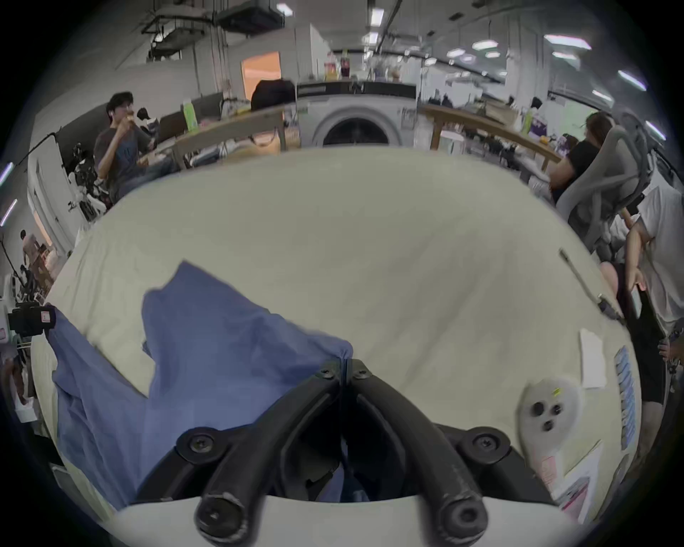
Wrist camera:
1. The surface at (x=503, y=180) and the surface at (x=447, y=323): which of them is farther from the lens? Reply in plain English.
The surface at (x=503, y=180), by depth.
2. Is the surface at (x=236, y=259) more than 7 in from where the picture was taken?
Yes.
3. Distance from camera: which is greater, the surface at (x=322, y=150) or the surface at (x=292, y=327)? Reply in plain English.
Looks like the surface at (x=322, y=150).
